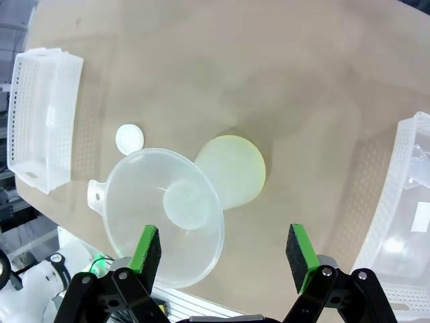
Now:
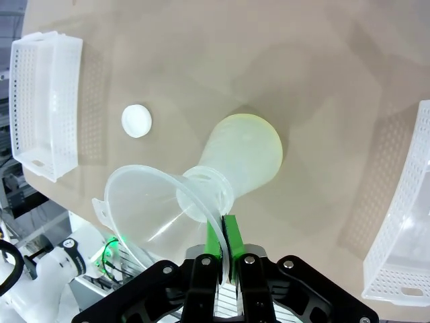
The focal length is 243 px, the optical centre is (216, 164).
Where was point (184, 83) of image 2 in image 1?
[176, 106]
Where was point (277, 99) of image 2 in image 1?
[262, 122]
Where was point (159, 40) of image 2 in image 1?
[155, 64]
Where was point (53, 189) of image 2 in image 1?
[44, 202]
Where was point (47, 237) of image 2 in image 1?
[33, 254]
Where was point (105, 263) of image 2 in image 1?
hidden
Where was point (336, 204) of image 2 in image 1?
[318, 223]
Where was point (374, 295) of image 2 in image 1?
hidden
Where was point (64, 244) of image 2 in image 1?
[52, 258]
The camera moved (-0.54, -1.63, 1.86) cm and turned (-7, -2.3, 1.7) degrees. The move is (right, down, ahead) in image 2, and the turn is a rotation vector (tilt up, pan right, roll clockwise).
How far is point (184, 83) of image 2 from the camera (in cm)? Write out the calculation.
Same point in image 1: (176, 106)
Lens distortion: small
Corrected for the turn = (176, 106) rotated by (7, 2.3, -1.7) degrees = (182, 75)
Parallax in y = 75 - 83 = -8 px, too small to triangulate
Depth by eye: about 34.0 cm
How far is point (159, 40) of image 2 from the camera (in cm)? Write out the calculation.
Same point in image 1: (155, 64)
Lens distortion: too large to triangulate
Depth by eye: about 33.1 cm
